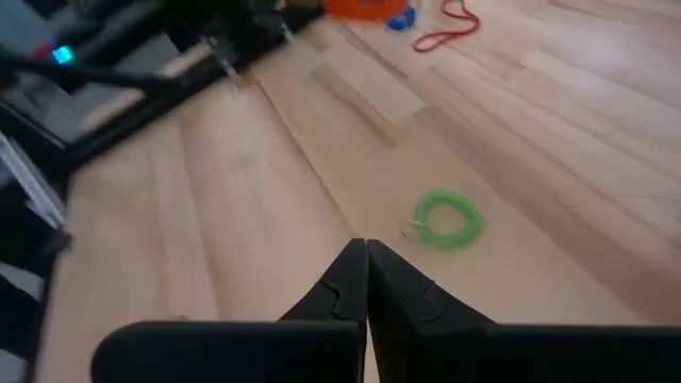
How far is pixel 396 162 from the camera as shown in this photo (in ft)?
1.07

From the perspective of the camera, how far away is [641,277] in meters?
0.20

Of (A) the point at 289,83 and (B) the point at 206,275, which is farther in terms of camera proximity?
(A) the point at 289,83

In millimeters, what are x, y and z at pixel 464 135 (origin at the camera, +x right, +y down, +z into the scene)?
(116, -53, 315)

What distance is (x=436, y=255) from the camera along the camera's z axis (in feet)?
0.85

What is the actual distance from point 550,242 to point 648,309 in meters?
0.06

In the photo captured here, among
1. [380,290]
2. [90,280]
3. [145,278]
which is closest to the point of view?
[380,290]

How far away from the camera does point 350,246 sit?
0.331 feet

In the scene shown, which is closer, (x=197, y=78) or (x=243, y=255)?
(x=243, y=255)

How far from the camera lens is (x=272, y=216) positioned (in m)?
0.34

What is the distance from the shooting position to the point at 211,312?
0.30 metres

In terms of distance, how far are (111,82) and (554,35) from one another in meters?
0.57

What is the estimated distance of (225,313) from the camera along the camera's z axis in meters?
0.29

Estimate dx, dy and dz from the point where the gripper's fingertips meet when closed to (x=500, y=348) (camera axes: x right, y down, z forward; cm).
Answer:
(0.6, -0.2, -7.4)

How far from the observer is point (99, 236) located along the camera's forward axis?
1.392 ft

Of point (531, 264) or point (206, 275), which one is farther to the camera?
point (206, 275)

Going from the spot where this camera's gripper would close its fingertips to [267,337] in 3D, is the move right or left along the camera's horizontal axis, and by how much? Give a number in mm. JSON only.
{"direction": "left", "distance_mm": 18}

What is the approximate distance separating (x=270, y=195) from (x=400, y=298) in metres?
0.30

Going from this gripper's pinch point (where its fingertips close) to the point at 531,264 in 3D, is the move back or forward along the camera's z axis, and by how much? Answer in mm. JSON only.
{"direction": "forward", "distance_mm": 121}

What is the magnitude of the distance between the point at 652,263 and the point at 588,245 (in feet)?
0.11

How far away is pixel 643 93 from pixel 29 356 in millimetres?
612

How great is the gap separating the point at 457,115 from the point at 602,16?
18.0 cm

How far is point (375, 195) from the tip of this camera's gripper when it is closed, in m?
0.20

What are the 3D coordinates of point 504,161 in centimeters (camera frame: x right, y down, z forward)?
(13.8, -2.7, 28.4)

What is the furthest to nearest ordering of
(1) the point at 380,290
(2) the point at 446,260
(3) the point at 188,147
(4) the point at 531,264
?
(3) the point at 188,147 > (2) the point at 446,260 > (4) the point at 531,264 > (1) the point at 380,290

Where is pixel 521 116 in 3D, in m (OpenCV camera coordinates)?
(0.164, -0.068, 0.304)

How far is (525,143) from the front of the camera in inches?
11.31
